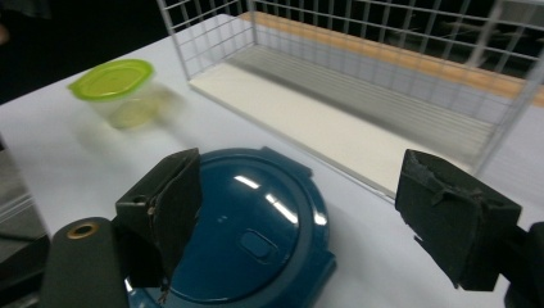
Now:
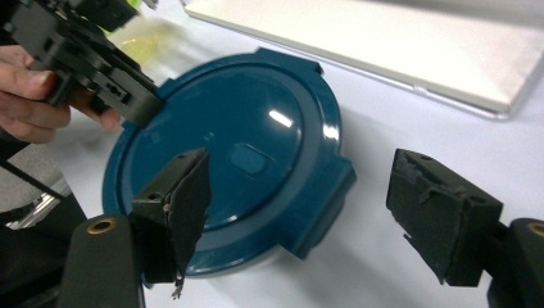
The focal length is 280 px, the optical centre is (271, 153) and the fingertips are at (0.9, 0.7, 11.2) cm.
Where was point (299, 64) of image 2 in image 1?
[297, 168]
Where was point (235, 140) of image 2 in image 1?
[245, 226]
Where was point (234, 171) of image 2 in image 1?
[242, 252]
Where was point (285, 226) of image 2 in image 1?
[284, 305]
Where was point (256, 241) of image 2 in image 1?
out of view
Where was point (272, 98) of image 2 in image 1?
[275, 193]
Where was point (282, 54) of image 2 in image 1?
[283, 156]
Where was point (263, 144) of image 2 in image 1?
[268, 232]
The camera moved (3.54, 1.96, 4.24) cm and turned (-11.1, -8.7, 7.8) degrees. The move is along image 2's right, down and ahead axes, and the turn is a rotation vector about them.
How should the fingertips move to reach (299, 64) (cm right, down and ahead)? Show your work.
In image 1: (297, 168)
Lens distortion: small
Without the rotation = (297, 168) rotated by (11.1, 8.7, -7.8) degrees = (339, 106)
Shift in y = 106 - 64 = 42 px
Pixels from centre = 106 - 153 = -47 px
Depth = (focal length * move down - pixels from centre * move ahead) / shift = (280 * 1.96 - (-47) * 4.24) / 42 = (548.8 - (-199.28)) / 42 = 748.08 / 42 = 17.8 cm
Right of the camera = (x - centre x) * depth / focal length = (299 - 271) * 17.8 / 280 = 1.8 cm
Down from the camera = (y - centre y) * depth / focal length = (64 - 153) * 17.8 / 280 = -5.7 cm
From the fingertips = (right, down, depth) - fingertips = (1.8, -5.7, 17.8) - (0.9, 0.7, 11.2) = (0.9, -6.4, 6.6) cm
Between the fingers? no
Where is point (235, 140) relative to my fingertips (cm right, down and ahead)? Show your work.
In image 1: (245, 226)
Lens distortion: small
Without the rotation = (245, 226) rotated by (11.1, 8.7, -7.8) degrees = (294, 170)
Shift in x = 294 - 235 = 59 px
Pixels from centre = 294 - 271 = 23 px
Depth = (focal length * move right - pixels from centre * move ahead) / shift = (280 * 3.54 - 23 * 4.24) / 59 = (991.2 - 97.52) / 59 = 893.68 / 59 = 15.1 cm
Right of the camera = (x - centre x) * depth / focal length = (235 - 271) * 15.1 / 280 = -1.9 cm
Down from the camera = (y - centre y) * depth / focal length = (140 - 153) * 15.1 / 280 = -0.7 cm
From the fingertips = (right, down, depth) - fingertips = (-1.9, -0.7, 15.1) - (0.9, 0.7, 11.2) = (-2.8, -1.4, 3.9) cm
Between the fingers? no
